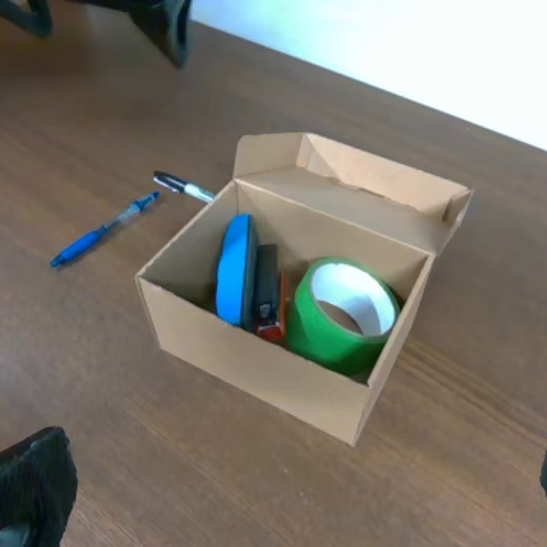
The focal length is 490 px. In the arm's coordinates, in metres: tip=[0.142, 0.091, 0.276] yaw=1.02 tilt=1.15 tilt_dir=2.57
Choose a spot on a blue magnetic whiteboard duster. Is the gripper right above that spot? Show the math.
Blue magnetic whiteboard duster: pixel (237, 257)
Going straight down, the gripper lands: below the picture
Gap right in the picture ≈ -0.054 m
Gap up in the picture ≈ 0.243 m
Picture right, in the arm's axes = (cos(yaw), sin(yaw)) = (cos(1.02), sin(1.02)) = (0.523, 0.852)
Picture up, in the arm's axes = (-sin(yaw), cos(yaw)) = (-0.852, 0.523)
Move = gap right · picture right + gap up · picture up = -0.054 · (0.523, 0.852) + 0.243 · (-0.852, 0.523) = (-0.235, 0.081) m
Goal = tip + move = (0.142, 0.091) + (-0.235, 0.081) = (-0.093, 0.172) m
Distance to move = √((-0.235)² + 0.081²) = 0.249 m
Lined up (within 0.02 m)? 0.249 ≥ 0.02, so no
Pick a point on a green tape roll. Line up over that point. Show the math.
Green tape roll: pixel (339, 286)
Going straight down, the gripper lands: below the picture
Gap right in the picture ≈ 0.033 m
Gap up in the picture ≈ 0.244 m
Picture right, in the arm's axes = (cos(yaw), sin(yaw)) = (cos(1.02), sin(1.02)) = (0.523, 0.852)
Picture up, in the arm's axes = (-sin(yaw), cos(yaw)) = (-0.852, 0.523)
Move = gap right · picture right + gap up · picture up = 0.033 · (0.523, 0.852) + 0.244 · (-0.852, 0.523) = (-0.191, 0.156) m
Goal = tip + move = (0.142, 0.091) + (-0.191, 0.156) = (-0.049, 0.247) m
Distance to move = √((-0.191)² + 0.156²) = 0.247 m
Already lined up (within 0.02 m)? 0.247 ≥ 0.02, so no
